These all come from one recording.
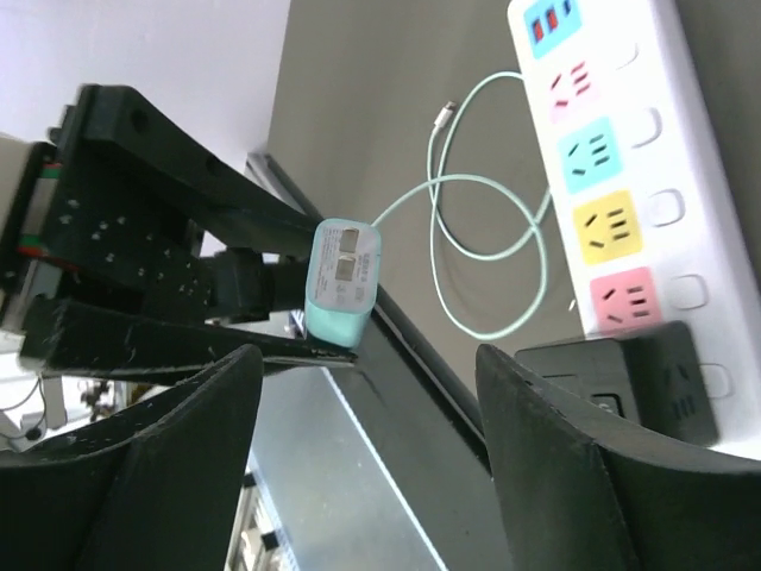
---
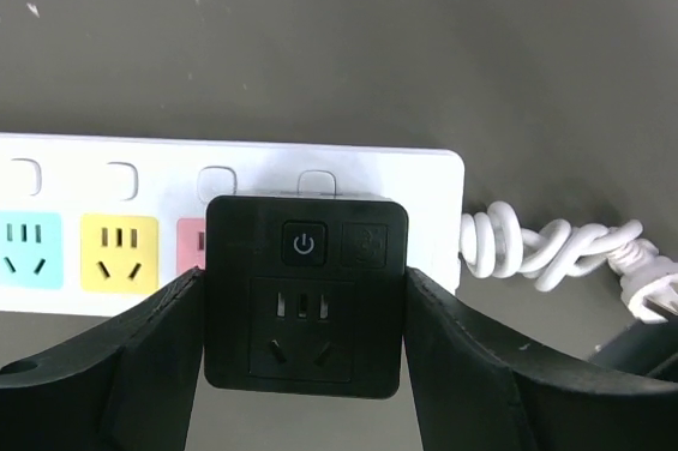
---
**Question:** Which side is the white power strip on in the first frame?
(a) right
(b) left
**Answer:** (a)

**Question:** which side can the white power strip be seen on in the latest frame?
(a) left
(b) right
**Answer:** (a)

